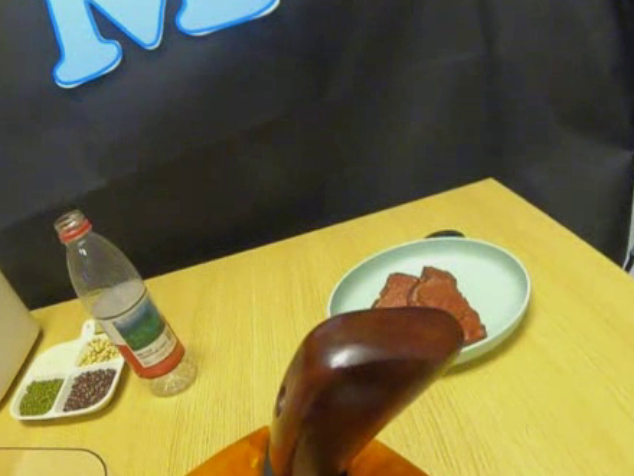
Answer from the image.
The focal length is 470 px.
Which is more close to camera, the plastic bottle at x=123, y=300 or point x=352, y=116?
The plastic bottle at x=123, y=300
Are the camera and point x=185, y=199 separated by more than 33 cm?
Yes
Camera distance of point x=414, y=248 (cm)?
49.5 cm
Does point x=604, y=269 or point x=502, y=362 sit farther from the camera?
Point x=604, y=269
